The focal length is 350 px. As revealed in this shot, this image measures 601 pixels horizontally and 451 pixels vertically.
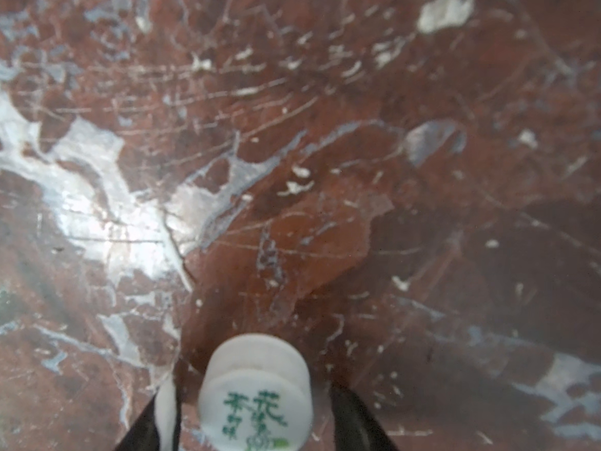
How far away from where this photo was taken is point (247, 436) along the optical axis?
0.093m

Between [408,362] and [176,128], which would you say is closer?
[176,128]

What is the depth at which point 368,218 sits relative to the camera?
0.265 feet

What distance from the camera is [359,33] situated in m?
0.066

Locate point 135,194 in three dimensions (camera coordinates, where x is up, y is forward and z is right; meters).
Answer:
(0.007, 0.076, -0.039)

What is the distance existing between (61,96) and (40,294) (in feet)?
0.165

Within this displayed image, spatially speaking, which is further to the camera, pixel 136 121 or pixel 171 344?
pixel 171 344

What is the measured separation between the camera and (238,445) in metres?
0.093

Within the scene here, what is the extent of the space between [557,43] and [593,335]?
0.215 feet

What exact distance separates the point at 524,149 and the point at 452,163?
0.014m

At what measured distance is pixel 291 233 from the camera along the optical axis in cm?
8.1

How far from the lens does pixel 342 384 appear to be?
0.099 m

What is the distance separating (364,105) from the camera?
0.071 metres

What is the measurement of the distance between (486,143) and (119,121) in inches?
3.02

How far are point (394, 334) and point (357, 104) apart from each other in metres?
0.055

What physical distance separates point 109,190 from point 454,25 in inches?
3.06

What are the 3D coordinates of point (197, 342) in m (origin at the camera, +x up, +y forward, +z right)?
(-0.029, 0.093, -0.028)

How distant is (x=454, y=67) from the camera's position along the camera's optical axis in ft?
0.228

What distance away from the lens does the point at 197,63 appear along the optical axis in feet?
0.216

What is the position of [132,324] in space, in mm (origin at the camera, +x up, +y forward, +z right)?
(-25, 90, -46)
